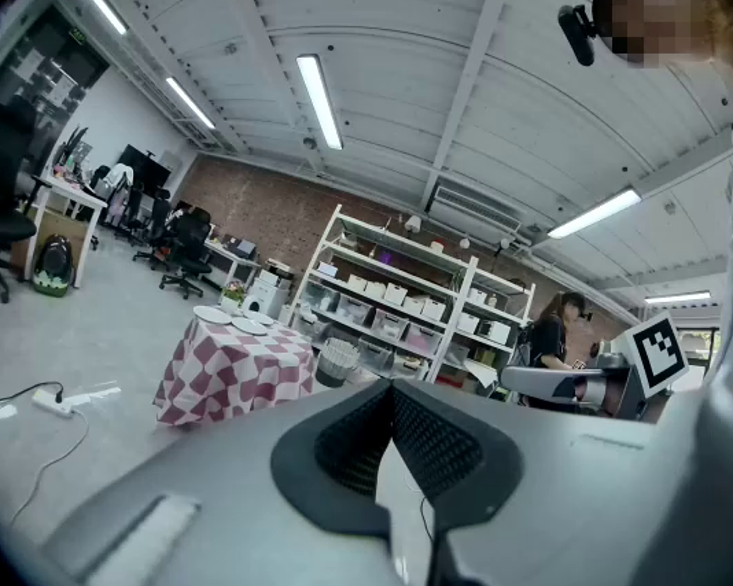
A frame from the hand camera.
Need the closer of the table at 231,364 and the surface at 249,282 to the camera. The table at 231,364
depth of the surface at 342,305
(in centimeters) 259.9 centimeters
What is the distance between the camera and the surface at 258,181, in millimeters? 3577 millimeters
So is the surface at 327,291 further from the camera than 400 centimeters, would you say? No
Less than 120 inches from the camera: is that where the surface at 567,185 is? Yes
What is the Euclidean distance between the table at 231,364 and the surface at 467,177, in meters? 2.875 meters
